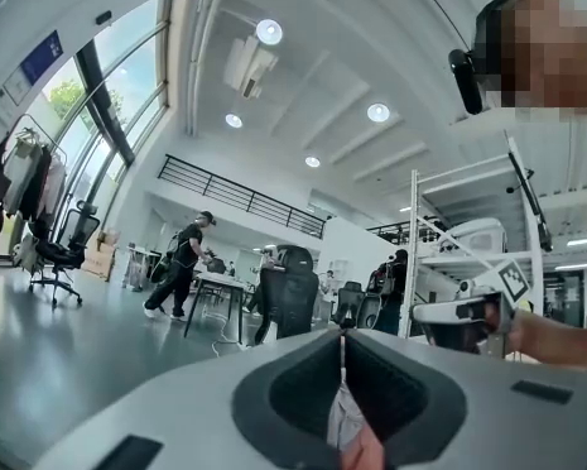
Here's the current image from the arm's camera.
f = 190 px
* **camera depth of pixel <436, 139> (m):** 1.42
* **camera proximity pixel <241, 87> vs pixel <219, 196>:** pixel <241, 87>
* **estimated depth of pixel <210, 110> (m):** 5.80
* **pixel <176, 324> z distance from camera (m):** 2.42
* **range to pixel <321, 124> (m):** 5.57
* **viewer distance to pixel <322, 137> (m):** 6.25
